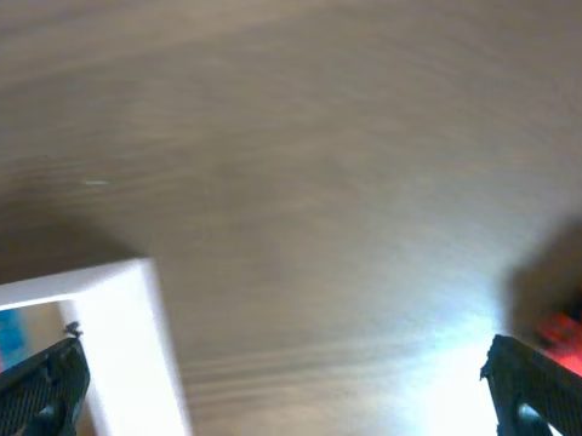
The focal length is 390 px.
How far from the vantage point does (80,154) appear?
287mm

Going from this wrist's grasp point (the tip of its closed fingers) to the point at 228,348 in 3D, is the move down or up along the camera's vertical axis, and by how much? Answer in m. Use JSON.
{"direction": "down", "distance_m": 0.065}

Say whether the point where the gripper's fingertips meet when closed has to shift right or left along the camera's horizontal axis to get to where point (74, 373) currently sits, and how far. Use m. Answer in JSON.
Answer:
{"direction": "left", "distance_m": 0.047}

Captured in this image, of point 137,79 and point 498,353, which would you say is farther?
point 137,79

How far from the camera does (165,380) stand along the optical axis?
0.917 ft

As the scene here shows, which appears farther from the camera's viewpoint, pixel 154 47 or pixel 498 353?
pixel 154 47

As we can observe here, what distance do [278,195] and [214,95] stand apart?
0.09 metres

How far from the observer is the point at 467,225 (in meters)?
0.29

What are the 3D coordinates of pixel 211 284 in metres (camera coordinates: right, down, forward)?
(-0.060, 0.050, 0.295)

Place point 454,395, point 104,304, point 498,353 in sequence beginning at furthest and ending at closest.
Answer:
point 454,395 > point 104,304 > point 498,353

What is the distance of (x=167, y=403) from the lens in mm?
276

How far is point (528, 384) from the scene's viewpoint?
8.0cm

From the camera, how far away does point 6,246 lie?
294 mm

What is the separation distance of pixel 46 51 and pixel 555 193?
384 mm

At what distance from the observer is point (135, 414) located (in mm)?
218

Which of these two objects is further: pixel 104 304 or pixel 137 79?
pixel 137 79

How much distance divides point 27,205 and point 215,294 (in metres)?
0.16

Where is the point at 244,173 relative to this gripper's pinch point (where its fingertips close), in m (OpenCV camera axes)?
(-0.031, -0.067, 0.192)

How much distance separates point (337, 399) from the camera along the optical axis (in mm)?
300

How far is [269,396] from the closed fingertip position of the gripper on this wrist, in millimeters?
231

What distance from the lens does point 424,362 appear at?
297 millimetres

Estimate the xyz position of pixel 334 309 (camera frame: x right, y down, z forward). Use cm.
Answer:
(3.2, 6.8, 29.5)

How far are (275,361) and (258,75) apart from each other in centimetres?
21.2

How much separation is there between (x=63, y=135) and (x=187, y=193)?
0.10 metres

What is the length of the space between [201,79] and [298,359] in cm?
22.0

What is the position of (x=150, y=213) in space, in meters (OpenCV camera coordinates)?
(-0.105, -0.003, 0.291)

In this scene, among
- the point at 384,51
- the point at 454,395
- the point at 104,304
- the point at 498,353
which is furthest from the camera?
the point at 454,395
